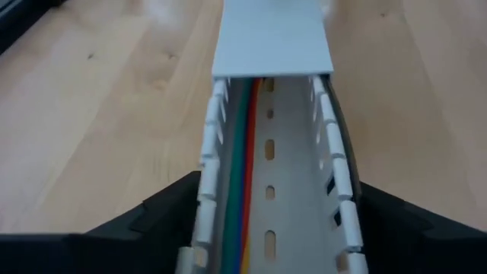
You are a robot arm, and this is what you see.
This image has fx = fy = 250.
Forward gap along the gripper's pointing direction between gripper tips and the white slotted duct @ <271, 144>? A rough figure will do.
3 centimetres
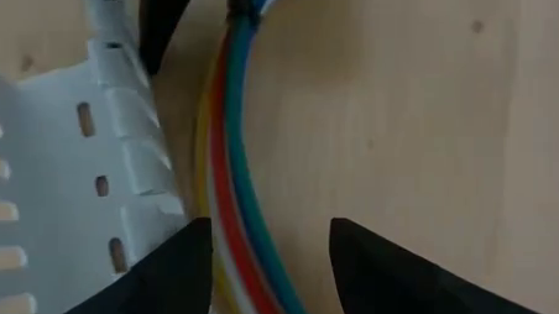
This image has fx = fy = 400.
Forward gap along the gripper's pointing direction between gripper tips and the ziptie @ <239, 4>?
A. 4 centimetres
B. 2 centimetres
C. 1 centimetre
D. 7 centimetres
D. 7 centimetres
